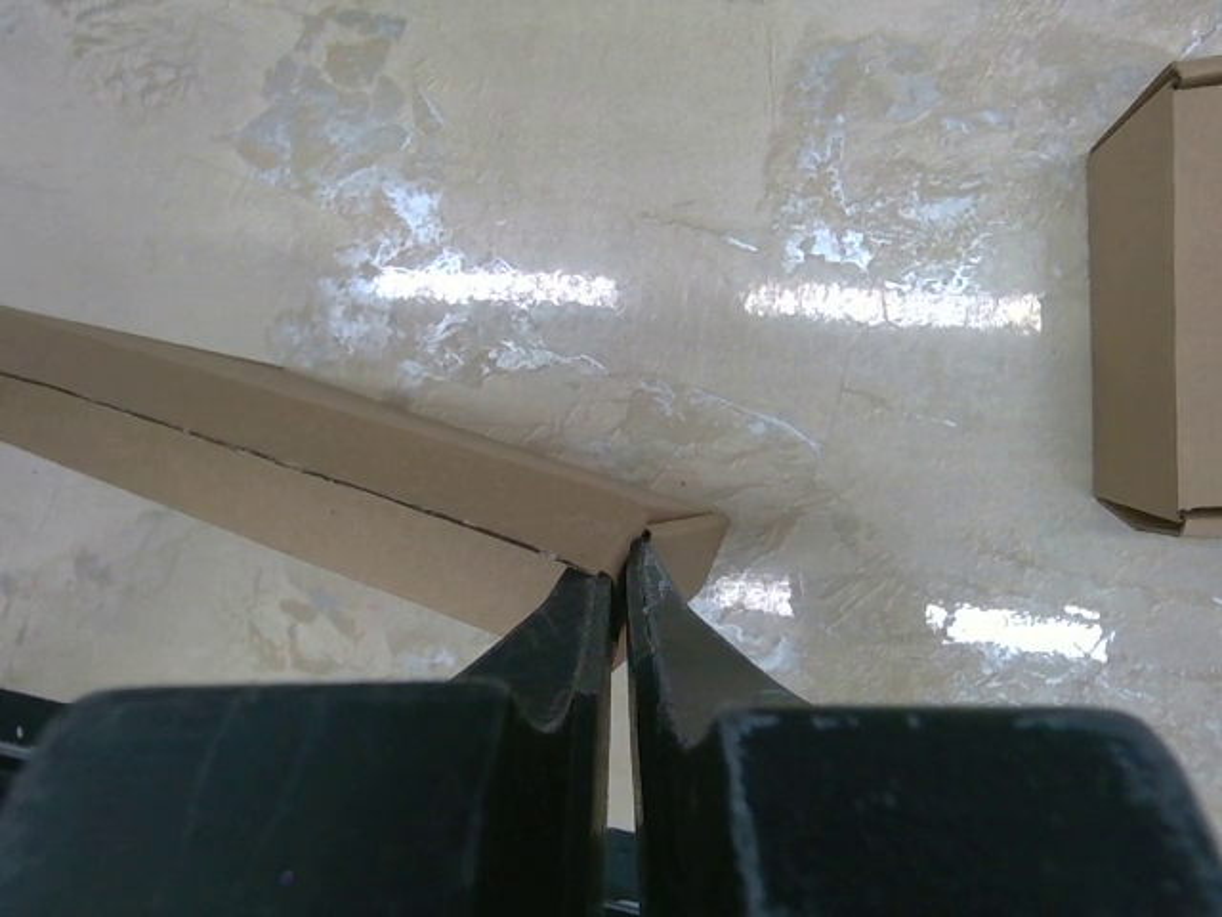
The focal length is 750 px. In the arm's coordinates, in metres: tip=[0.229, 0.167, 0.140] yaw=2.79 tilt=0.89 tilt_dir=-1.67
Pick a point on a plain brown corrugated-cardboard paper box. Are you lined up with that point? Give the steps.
Plain brown corrugated-cardboard paper box: at (1156, 167)
Where the gripper would land if it went straight down: (724, 511)
Gap right in the image ~ 0.117 m
Gap up in the image ~ 0.094 m
Image right, in the arm's axes = (cos(yaw), sin(yaw)) = (cos(2.79), sin(2.79)) = (-0.939, 0.344)
Image up, in the arm's axes = (-sin(yaw), cos(yaw)) = (-0.344, -0.939)
Move = gap right * image right + gap up * image up = 0.117 * (-0.939, 0.344) + 0.094 * (-0.344, -0.939) = (-0.142, -0.048) m
New position = tip + move = (0.229, 0.167) + (-0.142, -0.048) = (0.087, 0.119) m
Distance to move = sqrt((-0.142)**2 + (-0.048)**2) = 0.150 m
Lined up (within 0.02 m)? 0.150 >= 0.02, so no
